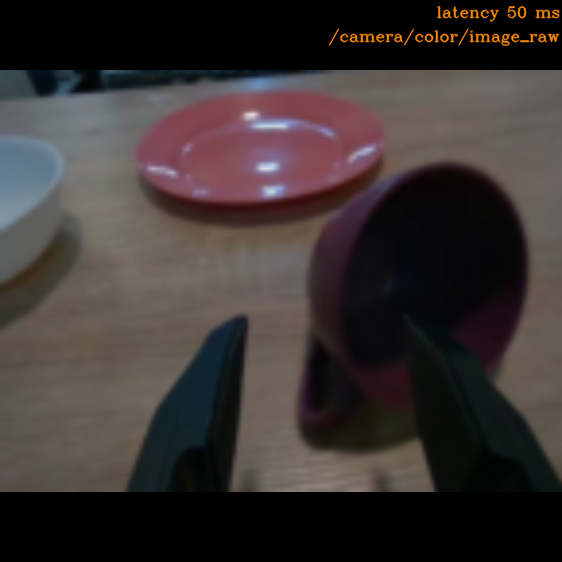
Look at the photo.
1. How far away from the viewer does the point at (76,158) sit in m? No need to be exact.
0.36 m.
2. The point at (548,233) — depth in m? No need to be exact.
0.25 m.
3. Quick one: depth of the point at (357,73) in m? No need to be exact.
0.49 m.
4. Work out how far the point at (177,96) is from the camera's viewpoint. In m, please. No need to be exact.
0.46 m.
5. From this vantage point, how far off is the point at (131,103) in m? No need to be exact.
0.45 m.
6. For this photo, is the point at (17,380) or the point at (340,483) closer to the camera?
The point at (340,483).
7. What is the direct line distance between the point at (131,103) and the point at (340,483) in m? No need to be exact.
0.46 m.
